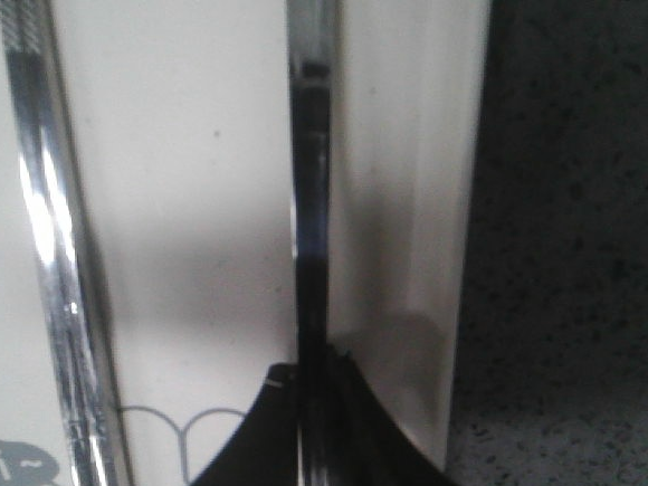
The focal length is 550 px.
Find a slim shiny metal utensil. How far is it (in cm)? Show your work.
Position in the image: (51, 189)
Endpoints: (40, 271), (87, 263)
Span in pixels = √((87 - 40)² + (271 - 263)²) = 48 px
Physical span ≈ 1.1 cm
Distance from the camera = focal length · physical span / span in pixels = 550 · 1.1 / 48 = 12.6 cm
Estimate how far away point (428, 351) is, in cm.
12.5
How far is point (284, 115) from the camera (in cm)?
11.0
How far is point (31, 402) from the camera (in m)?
0.140
